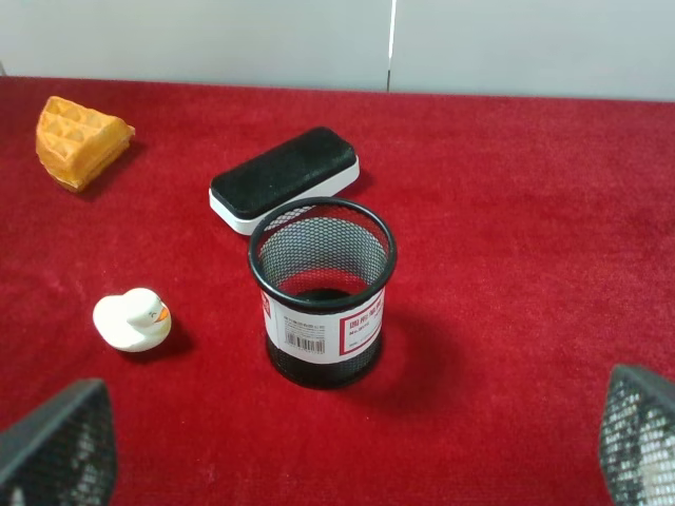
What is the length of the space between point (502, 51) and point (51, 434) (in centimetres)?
61.6

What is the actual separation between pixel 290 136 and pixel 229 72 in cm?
11.7

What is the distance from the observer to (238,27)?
63.1 centimetres

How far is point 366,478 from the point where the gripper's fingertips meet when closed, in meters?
0.29

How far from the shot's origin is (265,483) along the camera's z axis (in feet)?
1.26

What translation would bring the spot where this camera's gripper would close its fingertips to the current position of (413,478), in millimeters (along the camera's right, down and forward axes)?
(42, 103, 266)

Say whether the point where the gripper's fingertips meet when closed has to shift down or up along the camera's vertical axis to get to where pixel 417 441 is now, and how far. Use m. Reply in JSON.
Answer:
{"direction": "down", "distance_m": 0.086}

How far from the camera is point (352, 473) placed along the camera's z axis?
15.26 inches

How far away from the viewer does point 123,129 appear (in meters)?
0.58

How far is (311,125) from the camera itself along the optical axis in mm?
622

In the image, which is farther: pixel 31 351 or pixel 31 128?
pixel 31 128

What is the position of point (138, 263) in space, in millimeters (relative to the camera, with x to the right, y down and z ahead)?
(-155, 5, 501)

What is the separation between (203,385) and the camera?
428mm

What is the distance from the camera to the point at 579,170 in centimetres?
57.7

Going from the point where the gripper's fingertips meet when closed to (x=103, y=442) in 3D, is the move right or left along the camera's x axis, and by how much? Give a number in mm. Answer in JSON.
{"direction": "left", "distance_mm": 49}

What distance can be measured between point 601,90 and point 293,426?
1.571 ft

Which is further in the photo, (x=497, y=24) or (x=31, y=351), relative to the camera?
(x=497, y=24)

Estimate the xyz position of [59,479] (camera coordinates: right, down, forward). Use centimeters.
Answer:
(-4.5, 3.6, 10.4)

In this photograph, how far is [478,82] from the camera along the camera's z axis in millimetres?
658

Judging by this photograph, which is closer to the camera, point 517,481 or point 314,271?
point 517,481

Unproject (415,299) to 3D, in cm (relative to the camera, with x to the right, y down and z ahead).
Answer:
(5.9, 3.3, 47.6)

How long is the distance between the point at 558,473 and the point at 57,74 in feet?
2.00

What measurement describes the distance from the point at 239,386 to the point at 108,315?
0.335 feet

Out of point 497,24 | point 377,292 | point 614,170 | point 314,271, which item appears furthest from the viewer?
point 497,24

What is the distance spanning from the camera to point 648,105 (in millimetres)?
644

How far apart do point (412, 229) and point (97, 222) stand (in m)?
0.26

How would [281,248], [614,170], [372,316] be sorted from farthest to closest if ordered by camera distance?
[614,170], [281,248], [372,316]
